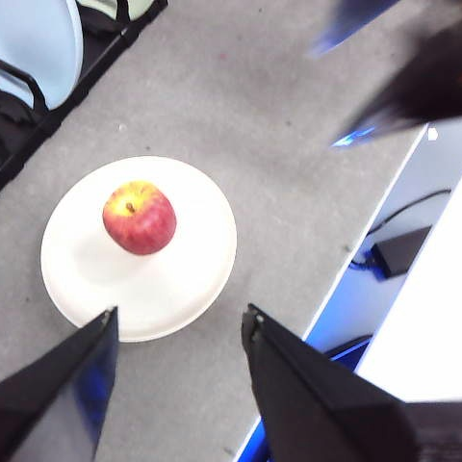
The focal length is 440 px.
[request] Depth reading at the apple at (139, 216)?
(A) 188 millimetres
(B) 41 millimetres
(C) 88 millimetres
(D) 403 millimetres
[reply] D
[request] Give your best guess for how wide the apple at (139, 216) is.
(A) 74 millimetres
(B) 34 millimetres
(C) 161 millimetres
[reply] A
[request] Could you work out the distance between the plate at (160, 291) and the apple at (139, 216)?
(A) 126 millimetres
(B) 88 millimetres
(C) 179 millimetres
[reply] B
